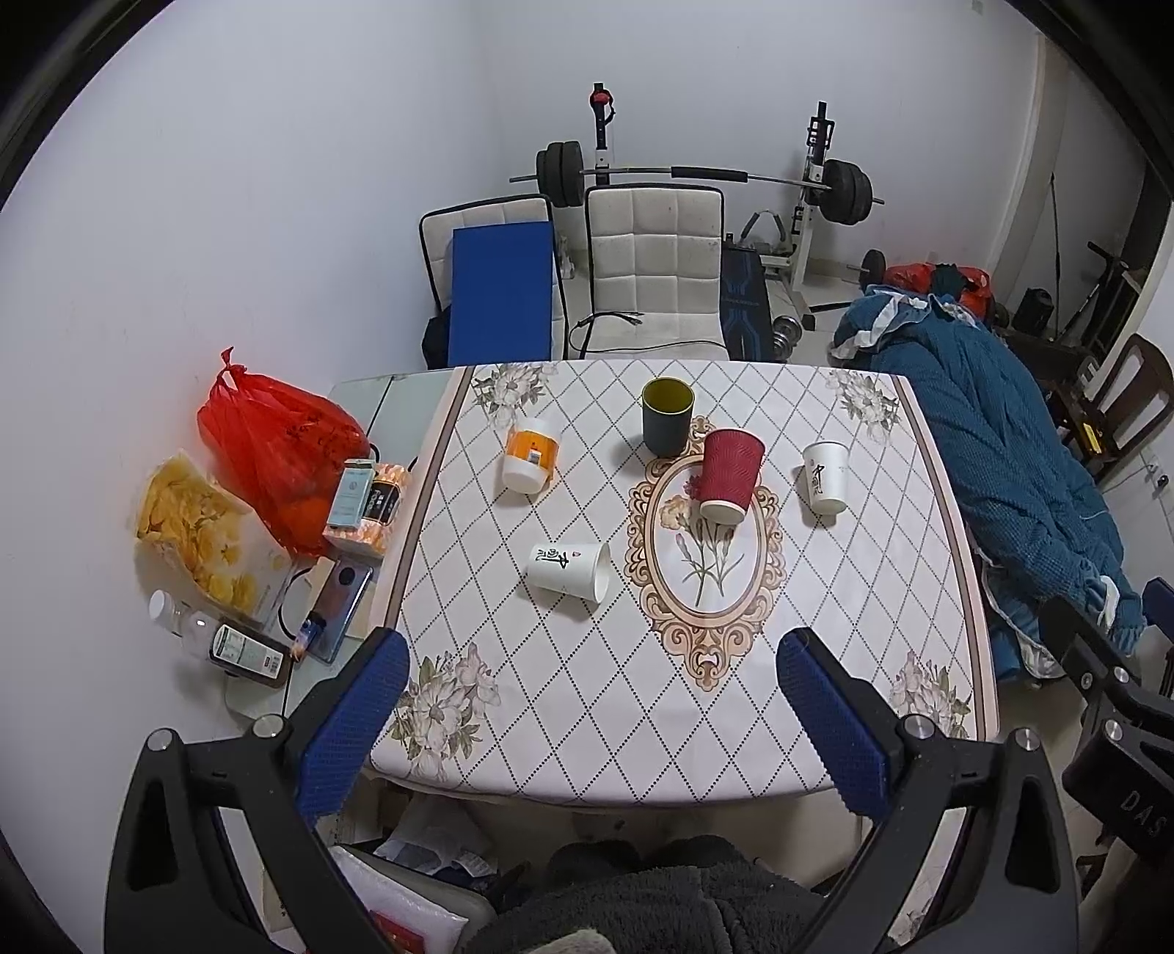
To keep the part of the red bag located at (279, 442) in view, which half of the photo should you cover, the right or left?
Right.
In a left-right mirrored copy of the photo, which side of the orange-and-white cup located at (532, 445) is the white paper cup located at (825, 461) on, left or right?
Left.
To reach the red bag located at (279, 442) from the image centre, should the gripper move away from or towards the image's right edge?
Away from.
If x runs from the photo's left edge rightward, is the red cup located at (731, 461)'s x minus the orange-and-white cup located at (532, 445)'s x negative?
No.
